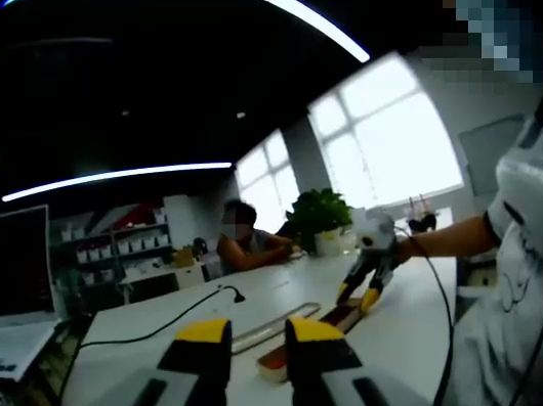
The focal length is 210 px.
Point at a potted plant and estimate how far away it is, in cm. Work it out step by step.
Position in the image: (319, 217)
Endpoints: (298, 234), (348, 210)
Size in pixels = √((348 - 298)² + (234 - 210)²) = 55 px
Real size ≈ 31.9 cm
Depth = focal length · real size / size in pixels = 210 · 31.9 / 55 = 121.8 cm
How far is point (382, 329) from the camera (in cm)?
26.8
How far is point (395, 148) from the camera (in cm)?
211.0
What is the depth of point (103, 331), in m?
0.494
